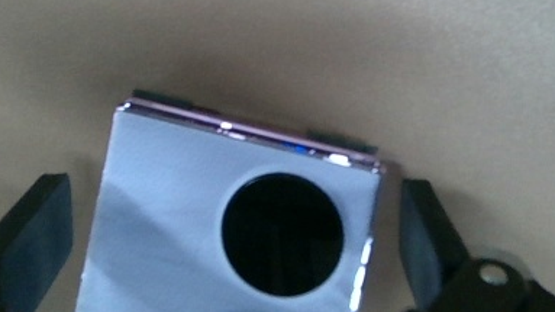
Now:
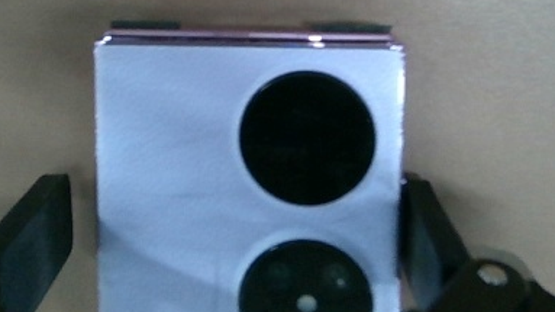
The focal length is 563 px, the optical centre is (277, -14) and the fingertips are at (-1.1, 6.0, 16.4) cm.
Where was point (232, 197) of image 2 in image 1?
[205, 271]
